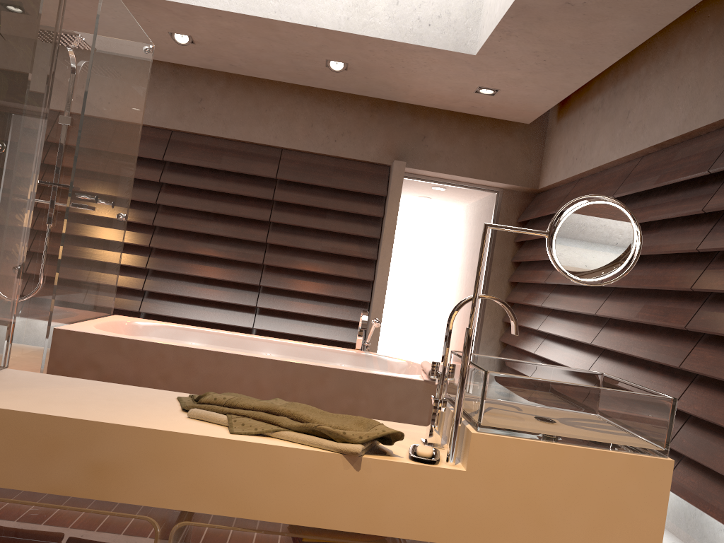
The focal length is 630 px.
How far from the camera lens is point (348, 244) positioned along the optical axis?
5.56m

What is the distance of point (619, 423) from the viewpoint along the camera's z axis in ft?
4.21

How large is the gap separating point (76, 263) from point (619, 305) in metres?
3.06

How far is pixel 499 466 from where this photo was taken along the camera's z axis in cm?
126

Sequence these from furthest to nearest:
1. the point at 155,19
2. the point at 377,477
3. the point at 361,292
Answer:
the point at 361,292 > the point at 155,19 > the point at 377,477

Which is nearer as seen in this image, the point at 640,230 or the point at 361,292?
the point at 640,230

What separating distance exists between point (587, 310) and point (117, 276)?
301 cm

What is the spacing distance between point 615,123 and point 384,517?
3.79m

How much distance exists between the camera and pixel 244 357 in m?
3.07

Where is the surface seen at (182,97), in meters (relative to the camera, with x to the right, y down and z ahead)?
(-1.57, -1.53, 5.49)

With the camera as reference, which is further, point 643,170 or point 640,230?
point 643,170

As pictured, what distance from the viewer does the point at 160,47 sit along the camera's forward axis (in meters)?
4.90

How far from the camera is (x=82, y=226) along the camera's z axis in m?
3.21

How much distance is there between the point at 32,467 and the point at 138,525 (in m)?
0.34

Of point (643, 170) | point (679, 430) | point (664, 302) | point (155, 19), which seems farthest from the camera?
point (155, 19)

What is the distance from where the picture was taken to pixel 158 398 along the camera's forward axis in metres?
1.47

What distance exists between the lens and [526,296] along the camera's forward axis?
543cm

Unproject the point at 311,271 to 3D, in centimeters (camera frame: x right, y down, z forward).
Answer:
(-45, 0, 559)

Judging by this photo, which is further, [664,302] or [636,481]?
[664,302]

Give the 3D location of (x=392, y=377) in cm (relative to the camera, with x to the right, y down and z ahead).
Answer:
(15, 53, 311)

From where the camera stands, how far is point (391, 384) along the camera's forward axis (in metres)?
3.11

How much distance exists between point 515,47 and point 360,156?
6.65ft

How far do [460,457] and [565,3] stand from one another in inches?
106
